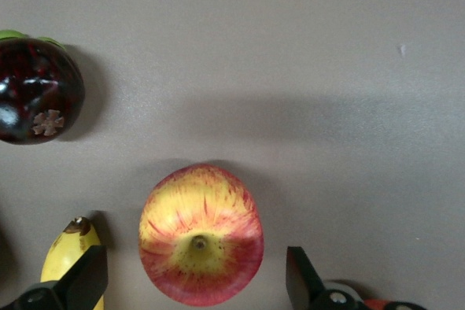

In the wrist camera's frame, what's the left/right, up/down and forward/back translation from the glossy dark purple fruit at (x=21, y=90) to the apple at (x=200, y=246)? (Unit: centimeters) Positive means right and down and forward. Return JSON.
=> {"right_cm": 9.1, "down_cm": 7.9, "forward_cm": 0.2}
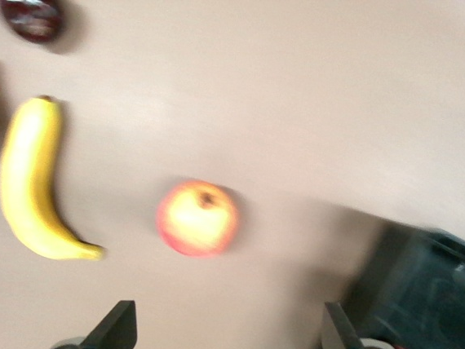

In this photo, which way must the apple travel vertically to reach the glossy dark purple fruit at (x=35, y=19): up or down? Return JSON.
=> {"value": "up"}
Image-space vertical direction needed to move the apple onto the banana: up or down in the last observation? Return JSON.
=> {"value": "up"}
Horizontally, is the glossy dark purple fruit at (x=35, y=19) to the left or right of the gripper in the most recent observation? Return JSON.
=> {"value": "left"}
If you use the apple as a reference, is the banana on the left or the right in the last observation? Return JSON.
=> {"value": "left"}
